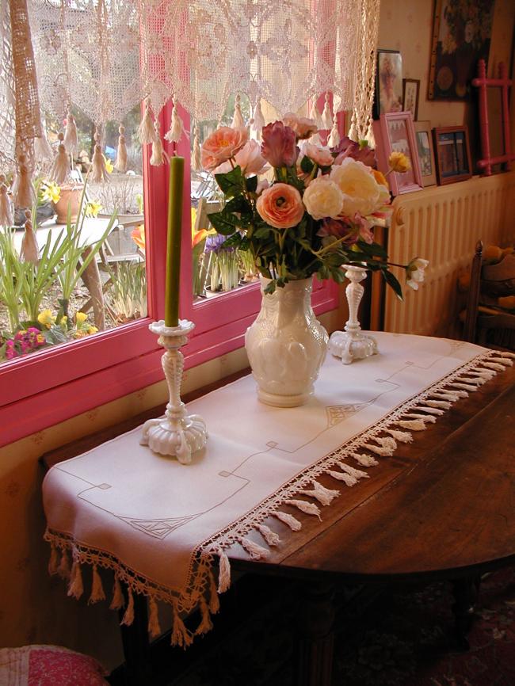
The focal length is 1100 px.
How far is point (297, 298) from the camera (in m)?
1.860
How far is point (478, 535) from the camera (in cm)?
152.8
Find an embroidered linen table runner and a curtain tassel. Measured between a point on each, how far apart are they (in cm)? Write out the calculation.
Embroidered linen table runner: at (242, 474), depth: about 167.6 cm
Curtain tassel: at (29, 242), depth: about 159.2 cm
Difference across the image: about 46.4 cm
Depth difference = 167.6 - 159.2 = 8.4 cm
Straight-line distance = sqrt(difference across the image^2 + depth difference^2) = sqrt(46.4^2 + 8.4^2) = 47.2 cm
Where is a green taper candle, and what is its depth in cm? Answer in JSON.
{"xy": [173, 241], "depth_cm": 167.6}
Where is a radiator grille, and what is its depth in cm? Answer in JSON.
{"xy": [445, 248], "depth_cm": 292.7}
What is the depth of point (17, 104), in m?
1.506
